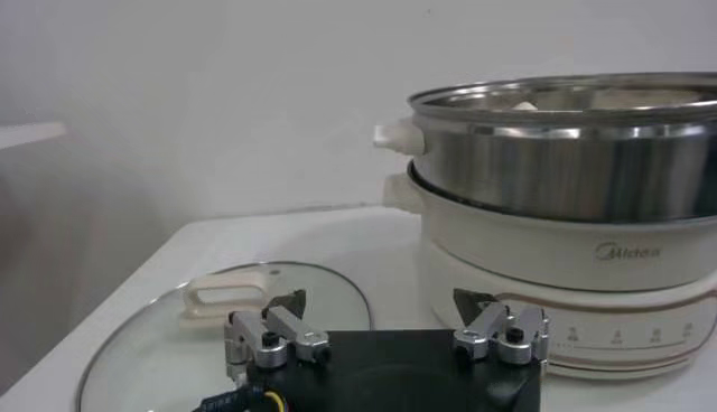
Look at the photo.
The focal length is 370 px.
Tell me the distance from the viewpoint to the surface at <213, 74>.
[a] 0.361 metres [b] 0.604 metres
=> b
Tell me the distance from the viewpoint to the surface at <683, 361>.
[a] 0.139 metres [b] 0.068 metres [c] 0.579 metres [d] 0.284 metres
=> d
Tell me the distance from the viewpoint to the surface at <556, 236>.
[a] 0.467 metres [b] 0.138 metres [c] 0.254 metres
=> c
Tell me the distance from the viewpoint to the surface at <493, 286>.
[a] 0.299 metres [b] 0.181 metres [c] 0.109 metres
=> a
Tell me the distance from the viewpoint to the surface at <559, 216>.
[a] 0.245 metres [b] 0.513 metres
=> a
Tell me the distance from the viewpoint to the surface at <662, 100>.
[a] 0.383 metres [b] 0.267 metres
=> a
